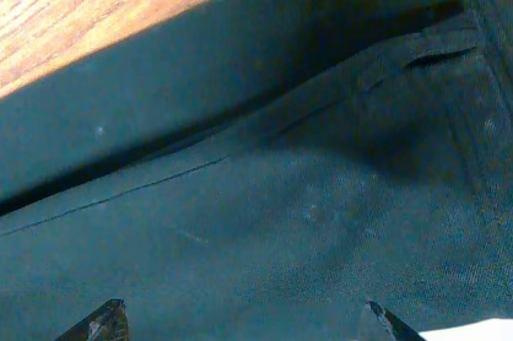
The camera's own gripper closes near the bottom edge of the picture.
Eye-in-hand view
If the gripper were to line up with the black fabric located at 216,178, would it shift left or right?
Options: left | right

left

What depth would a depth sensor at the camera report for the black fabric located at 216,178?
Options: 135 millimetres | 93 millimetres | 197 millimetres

197 millimetres

